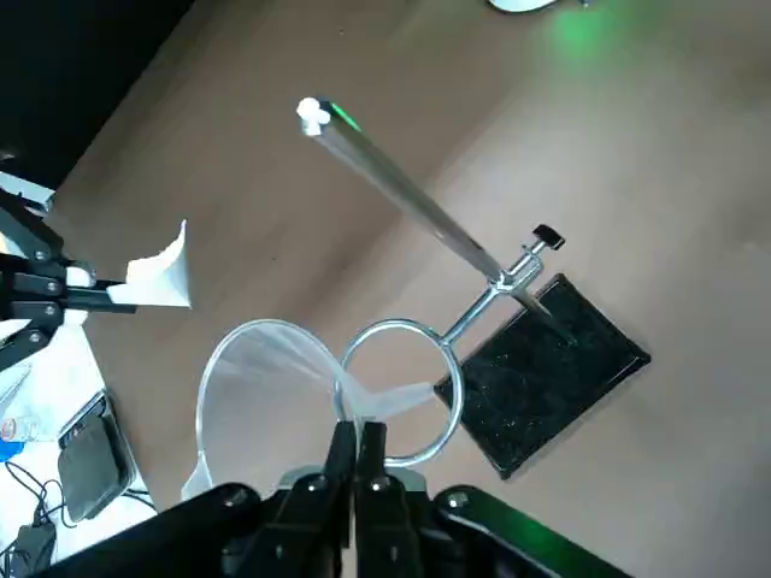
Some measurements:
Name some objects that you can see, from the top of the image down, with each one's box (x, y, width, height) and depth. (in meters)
- metal ring stand: [298, 98, 277, 369], 0.102 m
- clear plastic bottle: [0, 415, 58, 27], 0.853 m

